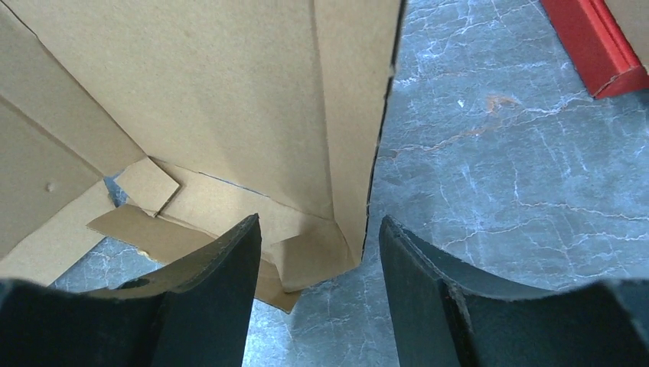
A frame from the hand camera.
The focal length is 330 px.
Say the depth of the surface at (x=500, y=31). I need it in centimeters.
Its depth is about 20.9cm.
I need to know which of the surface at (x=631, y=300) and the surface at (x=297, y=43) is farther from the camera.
The surface at (x=297, y=43) is more distant.
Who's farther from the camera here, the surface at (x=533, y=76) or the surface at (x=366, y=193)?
the surface at (x=533, y=76)
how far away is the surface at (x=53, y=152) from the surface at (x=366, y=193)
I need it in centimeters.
The distance is about 15.8cm.
